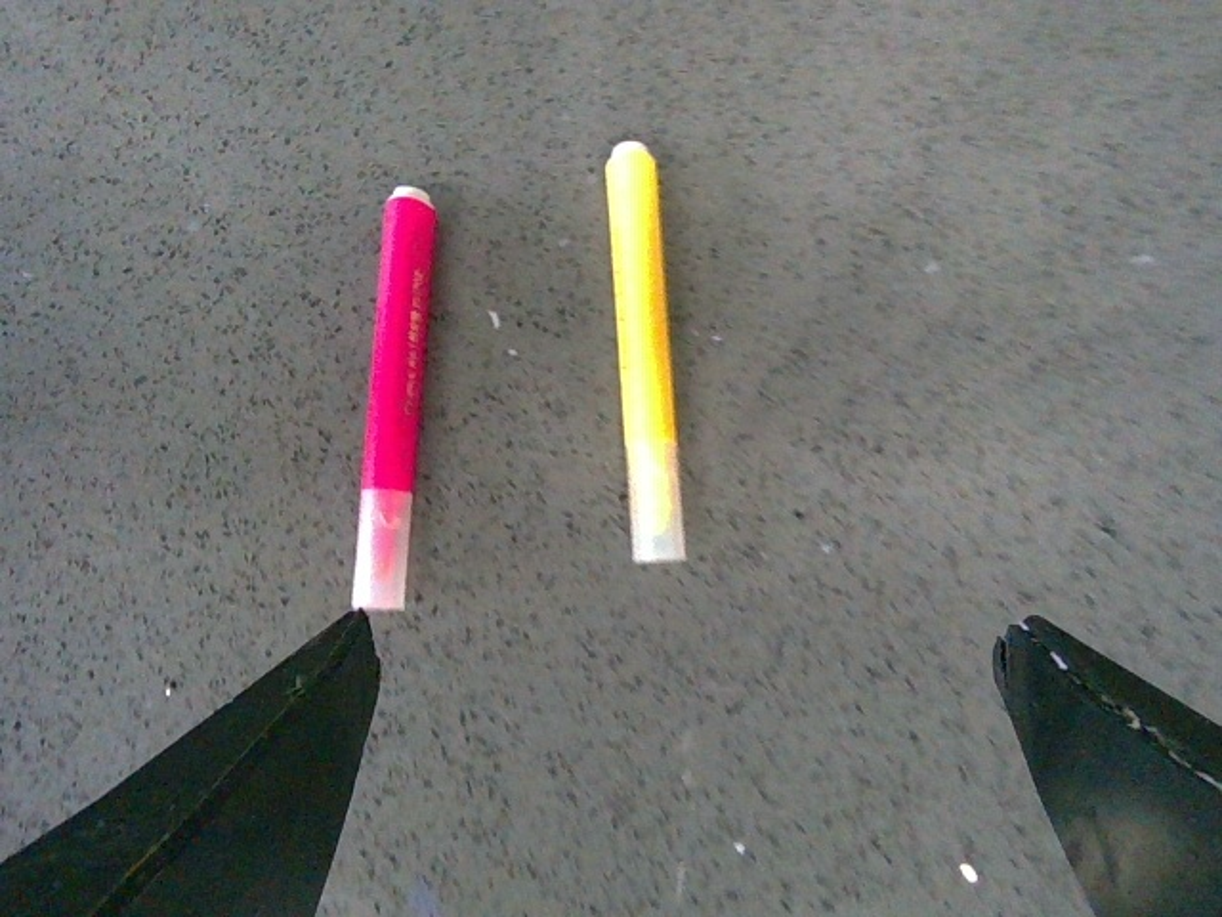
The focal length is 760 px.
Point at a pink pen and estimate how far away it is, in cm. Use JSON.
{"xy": [409, 218], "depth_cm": 23.5}
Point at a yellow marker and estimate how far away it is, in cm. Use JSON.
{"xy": [652, 444], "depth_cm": 22.1}
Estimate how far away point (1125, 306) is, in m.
0.23
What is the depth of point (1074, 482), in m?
0.22
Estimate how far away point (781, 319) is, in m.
0.23
